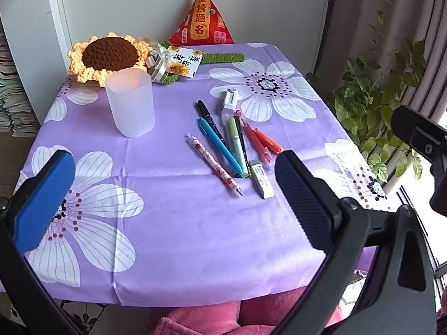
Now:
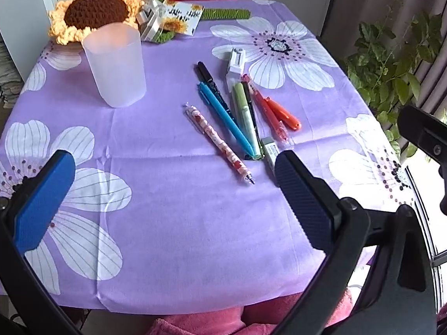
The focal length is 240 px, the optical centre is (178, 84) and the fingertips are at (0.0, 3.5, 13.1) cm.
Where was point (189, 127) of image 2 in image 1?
[190, 153]
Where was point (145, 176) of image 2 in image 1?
[155, 190]
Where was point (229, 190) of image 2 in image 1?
[223, 201]
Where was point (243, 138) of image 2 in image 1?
[234, 161]
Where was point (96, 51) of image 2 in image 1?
[115, 91]
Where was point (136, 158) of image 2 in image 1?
[148, 177]
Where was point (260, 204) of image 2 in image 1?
[248, 212]
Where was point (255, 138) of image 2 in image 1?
[244, 161]
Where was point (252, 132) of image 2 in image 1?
[241, 156]
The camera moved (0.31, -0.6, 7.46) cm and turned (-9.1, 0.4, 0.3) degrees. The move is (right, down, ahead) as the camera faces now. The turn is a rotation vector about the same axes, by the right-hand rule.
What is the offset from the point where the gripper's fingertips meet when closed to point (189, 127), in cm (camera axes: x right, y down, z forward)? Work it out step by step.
Match in image 1: (190, 153)
Lens distortion: too large to triangulate
Depth by eye ≈ 30.0 cm
Right of the camera ≈ 1.5 cm
Down from the camera ≈ 5.5 cm
Offset = (right, down, depth) − fingertips = (1.5, 5.5, 30.0) − (0.0, 3.5, 13.1) = (1.5, 2.0, 16.9) cm
Would closing now pinch that exact spot? no
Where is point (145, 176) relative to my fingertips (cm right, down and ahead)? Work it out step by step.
Match in image 1: (155, 190)
Lens distortion: too large to triangulate
Depth by eye ≈ 25.2 cm
Right of the camera ≈ -3.6 cm
Down from the camera ≈ 10.3 cm
Offset = (right, down, depth) − fingertips = (-3.6, 10.3, 25.2) − (0.0, 3.5, 13.1) = (-3.6, 6.8, 12.1) cm
Would closing now pinch that exact spot? no
